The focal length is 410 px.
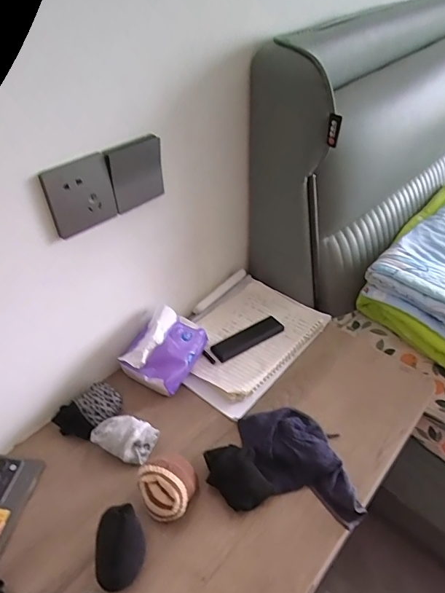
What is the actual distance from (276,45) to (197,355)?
18.29 inches

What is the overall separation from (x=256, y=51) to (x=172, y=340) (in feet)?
1.470

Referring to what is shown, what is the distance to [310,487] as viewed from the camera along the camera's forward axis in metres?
0.536

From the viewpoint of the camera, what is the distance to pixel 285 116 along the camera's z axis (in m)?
0.654

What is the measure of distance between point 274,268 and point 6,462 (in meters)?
0.688

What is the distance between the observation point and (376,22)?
716 mm

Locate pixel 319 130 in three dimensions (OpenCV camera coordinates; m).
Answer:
(0.147, -0.252, 0.620)

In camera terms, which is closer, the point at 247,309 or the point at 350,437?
the point at 350,437

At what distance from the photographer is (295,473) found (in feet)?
1.788

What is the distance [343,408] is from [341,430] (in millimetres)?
43

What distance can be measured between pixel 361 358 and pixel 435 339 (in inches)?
5.03

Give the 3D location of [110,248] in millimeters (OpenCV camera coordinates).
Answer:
(-188, -80, 683)

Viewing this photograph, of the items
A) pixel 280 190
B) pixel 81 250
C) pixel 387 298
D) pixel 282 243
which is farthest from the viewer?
pixel 282 243

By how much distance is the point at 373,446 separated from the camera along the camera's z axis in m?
0.579

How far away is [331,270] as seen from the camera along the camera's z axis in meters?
0.789

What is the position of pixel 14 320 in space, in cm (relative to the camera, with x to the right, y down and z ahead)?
(-30.4, 3.5, 59.4)

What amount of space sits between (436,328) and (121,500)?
22.34 inches

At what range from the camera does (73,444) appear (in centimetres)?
58.8

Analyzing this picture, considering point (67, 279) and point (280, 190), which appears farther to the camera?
point (280, 190)

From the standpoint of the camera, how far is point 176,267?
2.480 ft

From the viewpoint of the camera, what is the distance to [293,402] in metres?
0.646

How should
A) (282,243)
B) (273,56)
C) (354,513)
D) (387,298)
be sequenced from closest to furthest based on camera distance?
(354,513), (273,56), (387,298), (282,243)

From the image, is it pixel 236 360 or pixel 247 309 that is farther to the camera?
pixel 247 309
